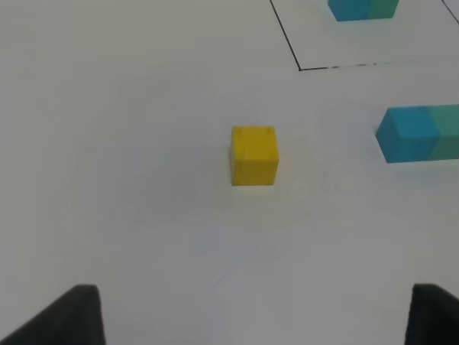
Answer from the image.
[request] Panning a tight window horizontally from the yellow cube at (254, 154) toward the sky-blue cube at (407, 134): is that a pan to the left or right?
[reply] right
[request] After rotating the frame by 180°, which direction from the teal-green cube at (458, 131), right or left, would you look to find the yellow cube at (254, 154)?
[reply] right
